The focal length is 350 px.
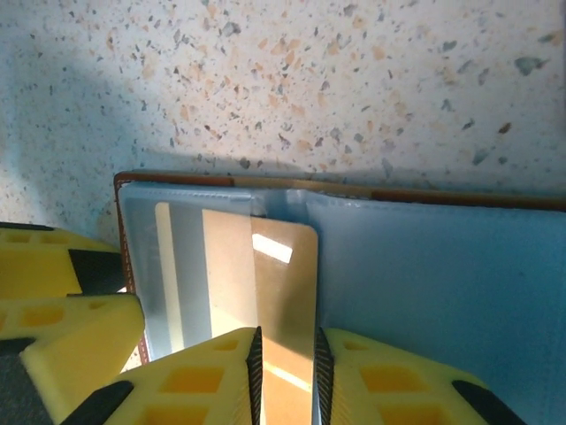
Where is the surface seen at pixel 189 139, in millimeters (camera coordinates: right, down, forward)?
(-31, -25, 113)

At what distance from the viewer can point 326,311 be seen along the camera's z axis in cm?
9.0

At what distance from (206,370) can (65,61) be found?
0.134 metres

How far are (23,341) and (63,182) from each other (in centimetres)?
9.7

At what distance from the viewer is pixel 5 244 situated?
12.9 cm

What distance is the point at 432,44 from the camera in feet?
0.233

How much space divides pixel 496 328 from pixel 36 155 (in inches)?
7.80

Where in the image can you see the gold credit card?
[283,292]

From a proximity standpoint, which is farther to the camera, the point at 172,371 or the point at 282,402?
the point at 282,402

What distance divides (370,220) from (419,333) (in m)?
0.028

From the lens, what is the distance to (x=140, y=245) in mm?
119

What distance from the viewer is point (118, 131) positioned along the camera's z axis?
5.13 inches

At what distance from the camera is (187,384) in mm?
71

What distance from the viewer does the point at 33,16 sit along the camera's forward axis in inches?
5.46

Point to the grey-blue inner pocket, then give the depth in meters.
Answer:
(424, 283), 0.076 meters

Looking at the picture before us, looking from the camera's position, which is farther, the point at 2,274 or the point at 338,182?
the point at 2,274

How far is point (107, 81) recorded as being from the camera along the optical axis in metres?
0.127

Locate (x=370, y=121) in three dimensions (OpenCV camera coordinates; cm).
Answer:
(2.0, -2.2, 8.2)
